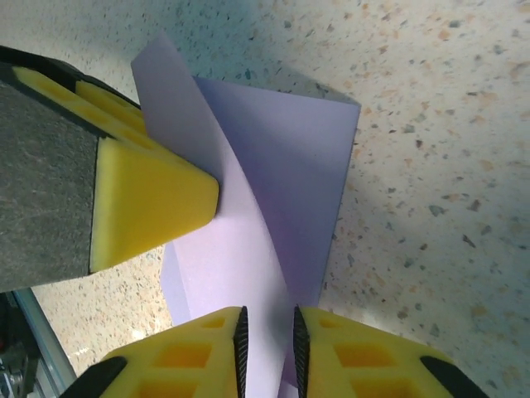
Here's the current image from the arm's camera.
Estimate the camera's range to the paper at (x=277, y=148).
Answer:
It's roughly 5.3 inches from the lens.
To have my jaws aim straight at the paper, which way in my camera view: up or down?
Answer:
Up, toward the paper.
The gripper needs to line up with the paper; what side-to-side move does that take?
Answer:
Best guess: 0.1 inches right.
